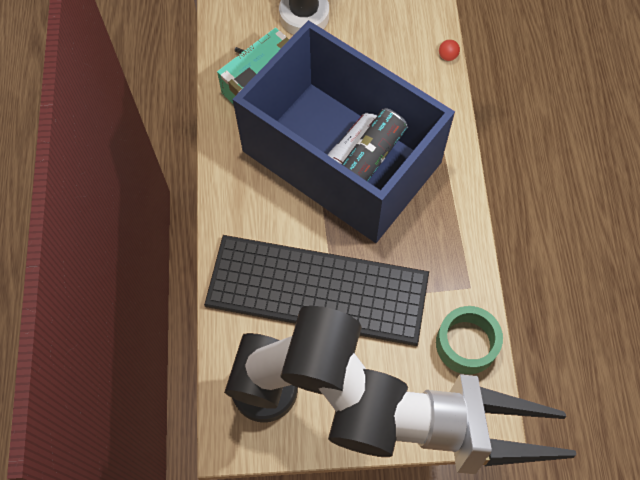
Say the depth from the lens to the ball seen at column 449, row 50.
152 cm
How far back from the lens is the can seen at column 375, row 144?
134 cm
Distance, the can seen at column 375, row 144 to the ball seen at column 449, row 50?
31 cm
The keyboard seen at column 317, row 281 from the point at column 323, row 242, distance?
8 cm
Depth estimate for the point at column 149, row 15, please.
266 cm
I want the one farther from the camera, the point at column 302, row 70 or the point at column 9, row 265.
the point at column 9, row 265
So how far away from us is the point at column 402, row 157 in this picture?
147 cm
